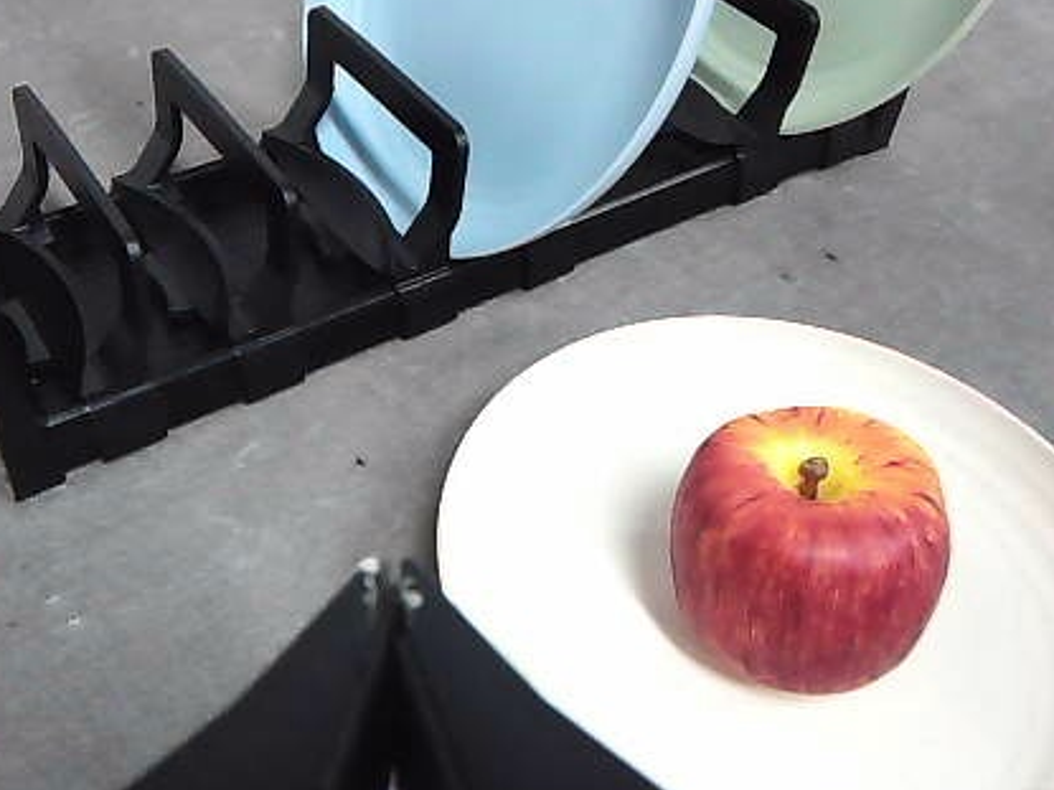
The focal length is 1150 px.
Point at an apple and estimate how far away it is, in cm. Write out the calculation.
Pixel: (808, 519)
Opposite edges: (810, 407), (810, 692)
Size in the image = 692 - 407 = 285 px
Physical size: about 7.5 cm
Distance = focal length * physical size / size in the image = 1150 * 7.5 / 285 = 30.3 cm
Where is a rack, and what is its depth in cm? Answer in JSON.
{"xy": [204, 326], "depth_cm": 40.5}
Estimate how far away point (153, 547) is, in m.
0.359
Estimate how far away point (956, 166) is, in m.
0.511
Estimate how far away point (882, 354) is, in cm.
39.0
